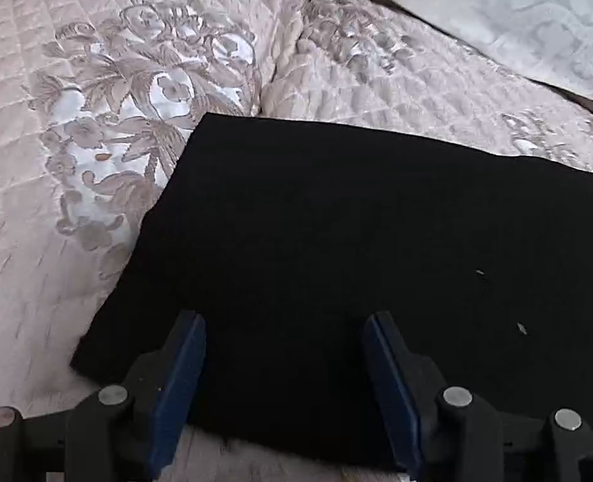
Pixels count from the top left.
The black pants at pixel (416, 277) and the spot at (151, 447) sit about 122 mm from each other.
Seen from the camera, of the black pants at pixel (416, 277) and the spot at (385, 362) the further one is the black pants at pixel (416, 277).
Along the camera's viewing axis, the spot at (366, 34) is 308 mm out.
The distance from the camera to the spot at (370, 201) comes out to 177 mm.
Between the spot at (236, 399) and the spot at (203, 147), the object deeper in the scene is the spot at (203, 147).
